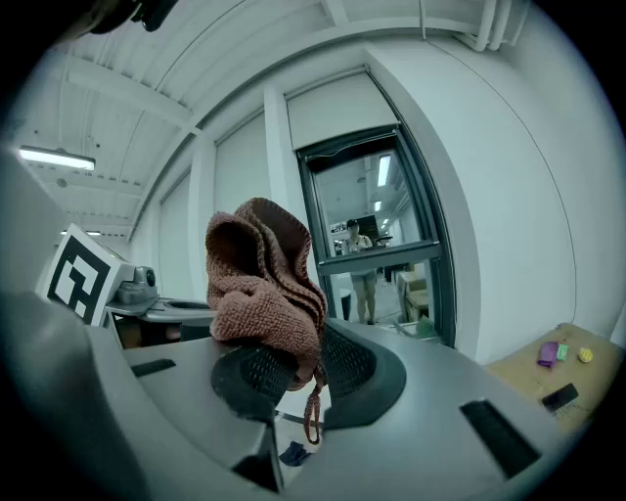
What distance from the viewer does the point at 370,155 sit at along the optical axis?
1.00 m

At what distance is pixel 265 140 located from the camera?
1020 mm

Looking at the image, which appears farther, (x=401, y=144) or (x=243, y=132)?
(x=243, y=132)

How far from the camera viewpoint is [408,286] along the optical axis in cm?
161.6

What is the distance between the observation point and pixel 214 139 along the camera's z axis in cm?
124.8

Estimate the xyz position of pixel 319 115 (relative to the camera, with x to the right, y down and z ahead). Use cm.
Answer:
(4.1, -95.0, 85.0)

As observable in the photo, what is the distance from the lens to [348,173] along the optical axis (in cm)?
293.7

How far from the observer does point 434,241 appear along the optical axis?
27.04 inches

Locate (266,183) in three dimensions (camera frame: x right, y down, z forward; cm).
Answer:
(-34.0, -47.0, 99.2)

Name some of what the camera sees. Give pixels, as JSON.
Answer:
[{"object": "reddish-brown cloth", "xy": [261, 293]}]

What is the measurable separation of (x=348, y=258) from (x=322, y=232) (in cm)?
25.2

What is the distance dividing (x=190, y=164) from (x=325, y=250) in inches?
79.52

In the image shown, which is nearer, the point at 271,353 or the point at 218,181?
the point at 271,353

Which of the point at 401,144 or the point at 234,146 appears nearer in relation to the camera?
the point at 401,144

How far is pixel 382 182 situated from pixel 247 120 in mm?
2994

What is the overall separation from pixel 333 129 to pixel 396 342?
1.12 metres

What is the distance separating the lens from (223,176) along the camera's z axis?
1189mm

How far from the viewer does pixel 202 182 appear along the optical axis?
3.743 feet
